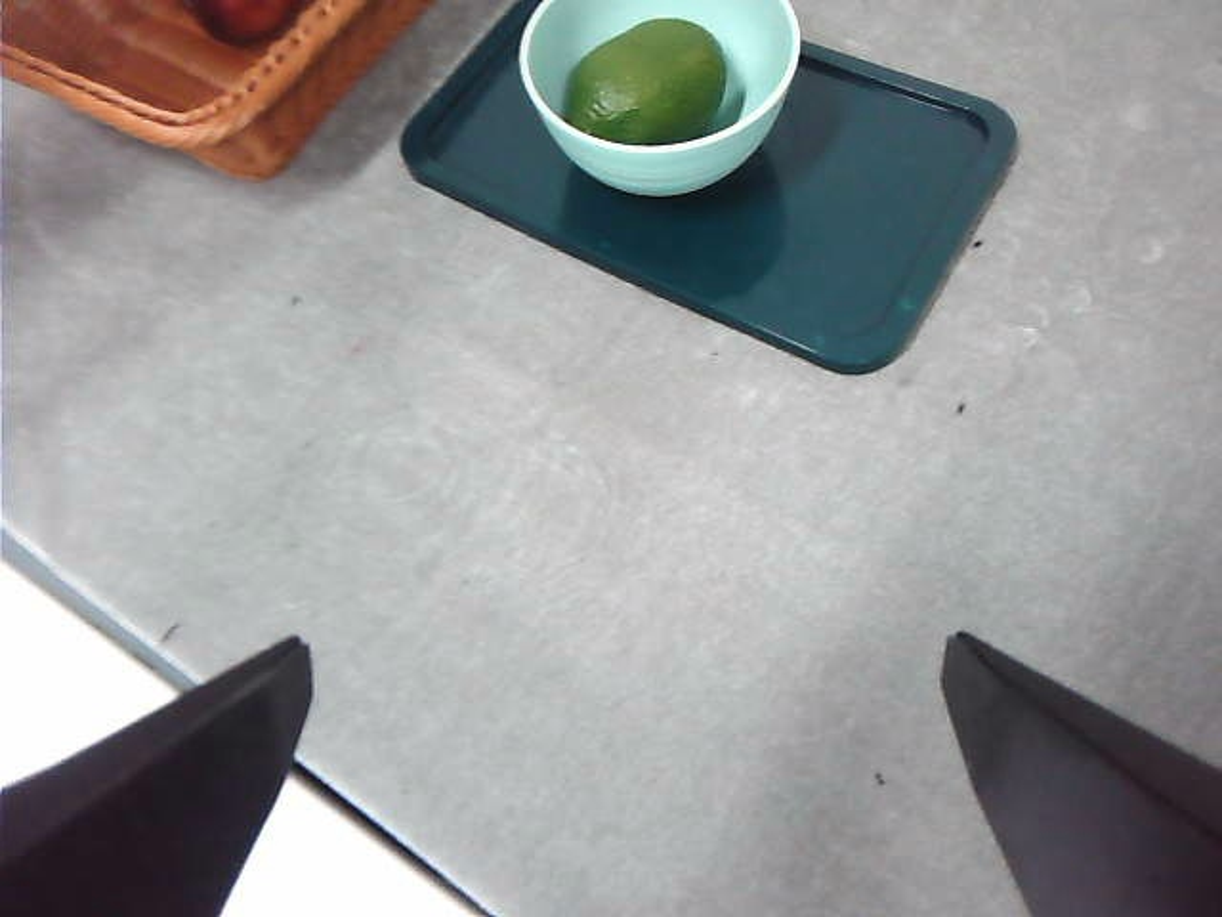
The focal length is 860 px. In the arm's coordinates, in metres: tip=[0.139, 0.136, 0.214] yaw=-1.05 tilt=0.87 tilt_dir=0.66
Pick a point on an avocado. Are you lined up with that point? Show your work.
Avocado: at (648, 81)
Spot straight below the gripper: (714, 814)
Error right in the picture ≈ -0.013 m
Error up in the picture ≈ 0.283 m
Picture right, in the arm's axes = (cos(yaw), sin(yaw)) = (cos(-1.05), sin(-1.05)) = (0.498, -0.867)
Picture up, in the arm's axes = (-sin(yaw), cos(yaw)) = (0.867, 0.498)
Move = error right × picture right + error up × picture up = -0.013 × (0.498, -0.867) + 0.283 × (0.867, 0.498) = (0.239, 0.152) m
Goal = tip + move = (0.139, 0.136) + (0.239, 0.152) = (0.378, 0.288) m
Distance to move = √(0.239² + 0.152²) = 0.283 m
Lined up (within 0.02 m)? 0.283 ≥ 0.02, so no
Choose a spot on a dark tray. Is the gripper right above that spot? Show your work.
Dark tray: at (839, 213)
Spot straight below the gripper: (714, 814)
Error right in the picture ≈ 0.067 m
Error up in the picture ≈ 0.253 m
Picture right, in the arm's axes = (cos(yaw), sin(yaw)) = (cos(-1.05), sin(-1.05)) = (0.498, -0.867)
Picture up, in the arm's axes = (-sin(yaw), cos(yaw)) = (0.867, 0.498)
Move = error right × picture right + error up × picture up = 0.067 × (0.498, -0.867) + 0.253 × (0.867, 0.498) = (0.253, 0.068) m
Goal = tip + move = (0.139, 0.136) + (0.253, 0.068) = (0.392, 0.204) m
Distance to move = √(0.253² + 0.068²) = 0.262 m
Lined up (within 0.02 m)? 0.262 ≥ 0.02, so no
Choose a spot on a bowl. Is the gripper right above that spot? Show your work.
Bowl: at (659, 165)
Spot straight below the gripper: (714, 814)
Error right in the picture ≈ -0.010 m
Error up in the picture ≈ 0.241 m
Picture right, in the arm's axes = (cos(yaw), sin(yaw)) = (cos(-1.05), sin(-1.05)) = (0.498, -0.867)
Picture up, in the arm's axes = (-sin(yaw), cos(yaw)) = (0.867, 0.498)
Move = error right × picture right + error up × picture up = -0.010 × (0.498, -0.867) + 0.241 × (0.867, 0.498) = (0.204, 0.129) m
Goal = tip + move = (0.139, 0.136) + (0.204, 0.129) = (0.343, 0.265) m
Distance to move = √(0.204² + 0.129²) = 0.241 m
Lined up (within 0.02 m)? 0.241 ≥ 0.02, so no
